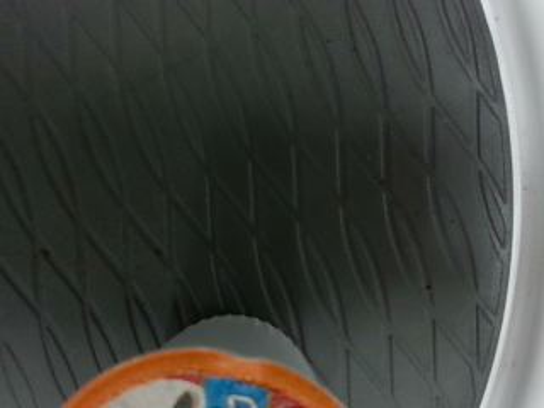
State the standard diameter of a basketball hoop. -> 18 inches, about 46 cm
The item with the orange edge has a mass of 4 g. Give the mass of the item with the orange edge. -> The item with the orange edge has a mass of 4 g.
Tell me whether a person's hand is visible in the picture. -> No, there is no person's hand in view.
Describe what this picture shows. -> A dark grey surface with raised curving lines and a pale curved rim on the right, with an orange-edged item bearing a colourful label and a grey rounded part at the bottom.
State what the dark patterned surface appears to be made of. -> It appears to be made of rubber or plastic.
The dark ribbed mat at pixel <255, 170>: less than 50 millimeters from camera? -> no
